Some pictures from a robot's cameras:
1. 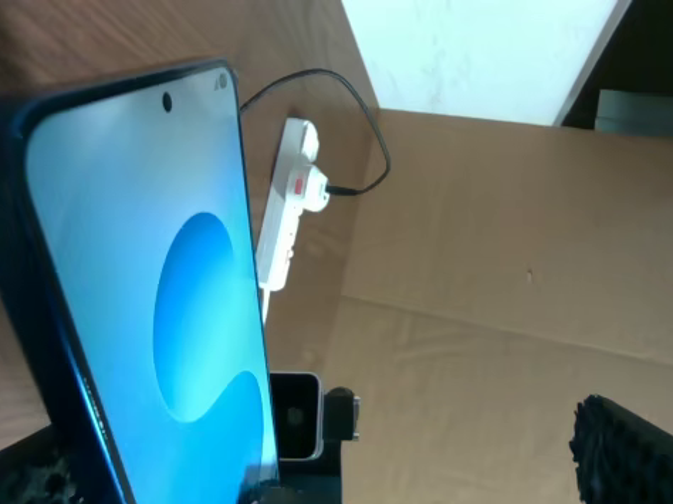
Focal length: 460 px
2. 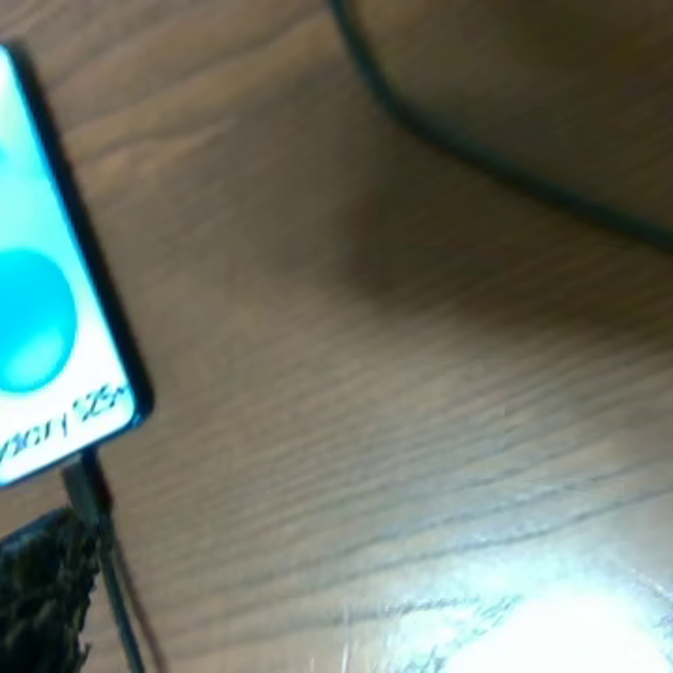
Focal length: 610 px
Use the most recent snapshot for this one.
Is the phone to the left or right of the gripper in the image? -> Left
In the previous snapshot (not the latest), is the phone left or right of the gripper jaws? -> Left
